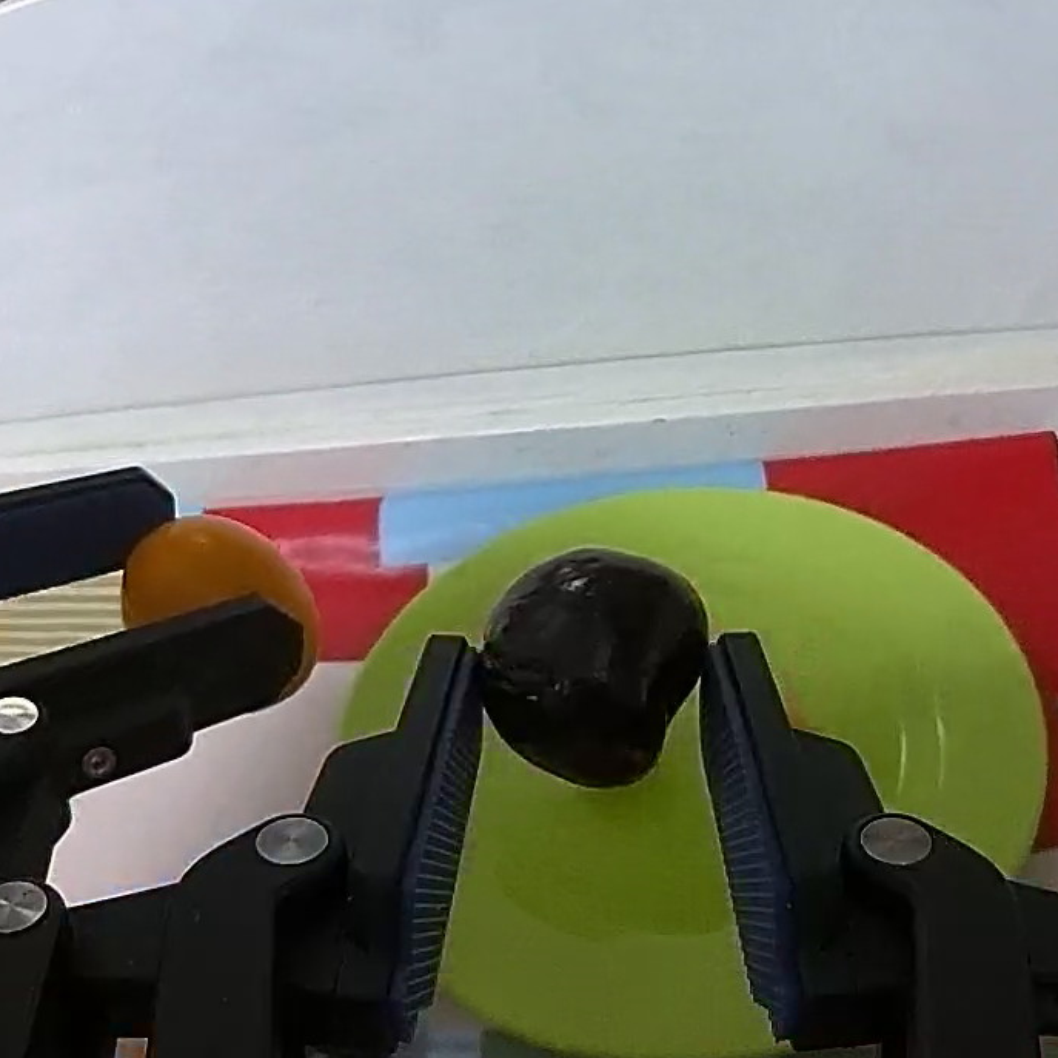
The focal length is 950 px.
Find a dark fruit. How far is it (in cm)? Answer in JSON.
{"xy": [596, 642], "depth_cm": 11.0}
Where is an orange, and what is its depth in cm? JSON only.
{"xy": [204, 559], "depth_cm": 15.1}
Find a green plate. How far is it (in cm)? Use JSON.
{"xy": [589, 935], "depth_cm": 23.0}
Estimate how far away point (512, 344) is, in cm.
37.1
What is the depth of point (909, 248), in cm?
34.6
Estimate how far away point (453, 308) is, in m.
0.363
